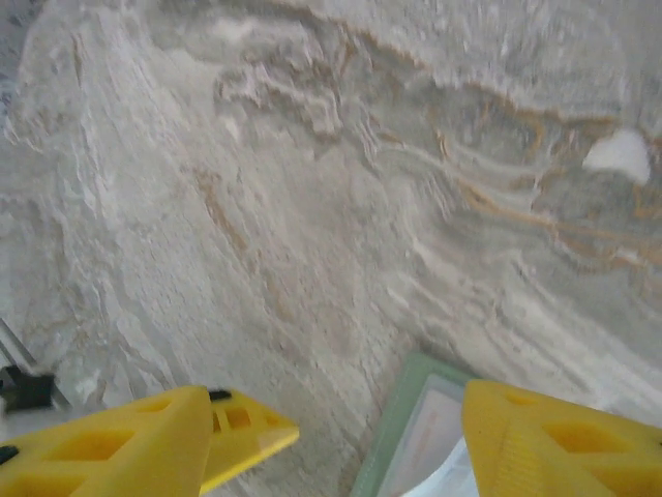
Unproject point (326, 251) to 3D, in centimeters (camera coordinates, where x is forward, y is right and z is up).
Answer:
(21.1, -0.3, -0.1)

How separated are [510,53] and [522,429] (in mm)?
159

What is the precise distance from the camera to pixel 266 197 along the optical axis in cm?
23.4

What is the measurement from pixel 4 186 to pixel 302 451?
1.374 feet

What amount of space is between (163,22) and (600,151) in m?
0.295

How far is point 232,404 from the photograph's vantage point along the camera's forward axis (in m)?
0.185

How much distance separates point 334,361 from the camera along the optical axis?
0.205 metres

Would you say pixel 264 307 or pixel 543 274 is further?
pixel 264 307

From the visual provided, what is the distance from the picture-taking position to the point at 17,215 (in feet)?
1.297

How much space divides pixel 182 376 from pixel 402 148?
19.7 centimetres

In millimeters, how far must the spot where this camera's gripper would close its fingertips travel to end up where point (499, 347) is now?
99

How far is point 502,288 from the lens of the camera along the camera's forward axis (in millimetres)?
166

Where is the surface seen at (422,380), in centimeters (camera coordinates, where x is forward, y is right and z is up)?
(18.1, 4.0, -5.9)

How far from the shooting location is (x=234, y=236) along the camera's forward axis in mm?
244

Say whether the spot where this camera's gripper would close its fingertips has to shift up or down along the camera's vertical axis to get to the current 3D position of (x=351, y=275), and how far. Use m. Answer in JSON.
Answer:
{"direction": "up", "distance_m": 0.022}

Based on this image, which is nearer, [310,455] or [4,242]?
[310,455]

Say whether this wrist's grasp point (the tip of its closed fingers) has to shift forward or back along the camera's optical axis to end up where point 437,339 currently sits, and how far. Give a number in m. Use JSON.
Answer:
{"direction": "forward", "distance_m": 0.085}

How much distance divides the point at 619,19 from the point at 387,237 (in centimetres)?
12.3

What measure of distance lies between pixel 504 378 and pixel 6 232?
0.472 m

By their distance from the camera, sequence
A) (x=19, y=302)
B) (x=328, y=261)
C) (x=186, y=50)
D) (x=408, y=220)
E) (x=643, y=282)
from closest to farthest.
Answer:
1. (x=643, y=282)
2. (x=408, y=220)
3. (x=328, y=261)
4. (x=186, y=50)
5. (x=19, y=302)

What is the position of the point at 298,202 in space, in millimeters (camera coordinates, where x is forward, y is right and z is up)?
(222, -19, 25)

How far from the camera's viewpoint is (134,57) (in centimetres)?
30.9

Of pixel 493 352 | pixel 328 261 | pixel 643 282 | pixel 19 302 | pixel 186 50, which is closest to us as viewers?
pixel 643 282

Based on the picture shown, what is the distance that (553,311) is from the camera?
0.156 meters

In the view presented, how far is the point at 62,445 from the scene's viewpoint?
0.067m

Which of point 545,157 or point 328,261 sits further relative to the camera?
point 328,261

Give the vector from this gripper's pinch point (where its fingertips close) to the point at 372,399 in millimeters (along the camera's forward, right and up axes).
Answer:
(99, 18, -36)
